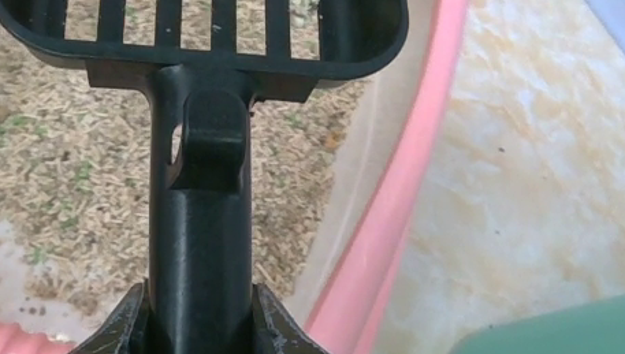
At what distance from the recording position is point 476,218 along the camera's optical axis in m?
0.40

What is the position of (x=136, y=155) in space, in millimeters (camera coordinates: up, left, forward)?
(12, 98, 320)

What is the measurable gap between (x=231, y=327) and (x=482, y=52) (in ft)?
1.22

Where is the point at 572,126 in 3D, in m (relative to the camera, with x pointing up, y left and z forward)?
(0.034, -0.179, 0.448)

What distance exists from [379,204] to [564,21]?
1.076 ft

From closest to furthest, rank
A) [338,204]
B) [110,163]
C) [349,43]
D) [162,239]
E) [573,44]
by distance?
1. [162,239]
2. [349,43]
3. [110,163]
4. [338,204]
5. [573,44]

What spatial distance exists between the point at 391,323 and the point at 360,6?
0.751 ft

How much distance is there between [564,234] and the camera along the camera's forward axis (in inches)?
16.30

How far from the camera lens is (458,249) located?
0.38 m

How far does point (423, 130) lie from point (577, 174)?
0.820ft

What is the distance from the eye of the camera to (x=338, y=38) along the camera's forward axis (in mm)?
167

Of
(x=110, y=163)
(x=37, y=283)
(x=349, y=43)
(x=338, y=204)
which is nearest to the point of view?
(x=349, y=43)

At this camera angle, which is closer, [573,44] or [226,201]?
[226,201]

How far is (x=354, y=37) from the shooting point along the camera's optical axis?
16.5cm

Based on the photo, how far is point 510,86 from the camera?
0.44 meters

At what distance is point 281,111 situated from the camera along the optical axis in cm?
36.1

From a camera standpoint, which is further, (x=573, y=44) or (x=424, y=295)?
(x=573, y=44)

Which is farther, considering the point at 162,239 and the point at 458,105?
the point at 458,105

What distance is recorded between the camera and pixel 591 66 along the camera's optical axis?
473mm

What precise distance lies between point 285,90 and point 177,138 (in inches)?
1.25

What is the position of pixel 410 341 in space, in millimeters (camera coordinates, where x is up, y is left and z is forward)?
(-96, -56, 352)

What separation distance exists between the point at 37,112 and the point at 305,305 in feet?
0.59

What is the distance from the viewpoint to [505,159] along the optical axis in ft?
1.37
